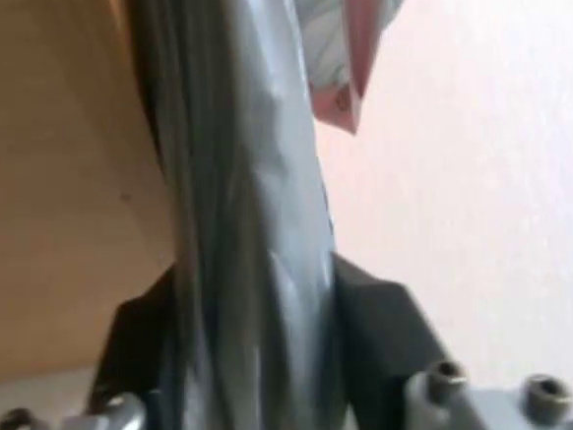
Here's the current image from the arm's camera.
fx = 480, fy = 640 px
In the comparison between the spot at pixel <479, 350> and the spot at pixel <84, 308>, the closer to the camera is the spot at pixel <84, 308>.
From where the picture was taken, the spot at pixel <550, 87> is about 43.0 cm away.
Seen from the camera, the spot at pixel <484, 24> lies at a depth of 44.2 cm.
